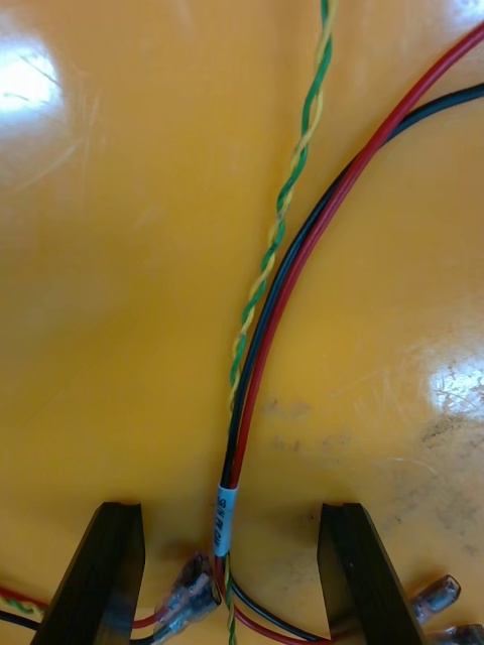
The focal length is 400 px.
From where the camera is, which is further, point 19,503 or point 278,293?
point 19,503

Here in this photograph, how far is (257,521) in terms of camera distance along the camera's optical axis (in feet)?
0.325

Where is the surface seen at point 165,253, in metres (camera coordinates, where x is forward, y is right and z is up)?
(0.071, -0.012, 0.012)

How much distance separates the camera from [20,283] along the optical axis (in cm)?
7.3

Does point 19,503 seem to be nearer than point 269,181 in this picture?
No

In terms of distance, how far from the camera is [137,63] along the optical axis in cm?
5.9

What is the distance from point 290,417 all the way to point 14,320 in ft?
0.194

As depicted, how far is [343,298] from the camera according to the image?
0.246ft

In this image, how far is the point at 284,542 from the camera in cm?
10.2

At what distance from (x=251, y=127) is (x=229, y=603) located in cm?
11.7

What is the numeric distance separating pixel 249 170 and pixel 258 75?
0.014 metres

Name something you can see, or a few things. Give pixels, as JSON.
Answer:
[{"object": "red-and-black cable", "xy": [294, 261]}]

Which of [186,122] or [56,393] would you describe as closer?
[186,122]

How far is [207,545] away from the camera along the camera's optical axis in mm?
103

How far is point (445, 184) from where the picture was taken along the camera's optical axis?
2.63 inches

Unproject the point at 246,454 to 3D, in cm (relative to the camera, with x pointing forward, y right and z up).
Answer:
(9.0, 0.3, -3.0)

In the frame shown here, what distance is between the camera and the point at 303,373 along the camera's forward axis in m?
0.081
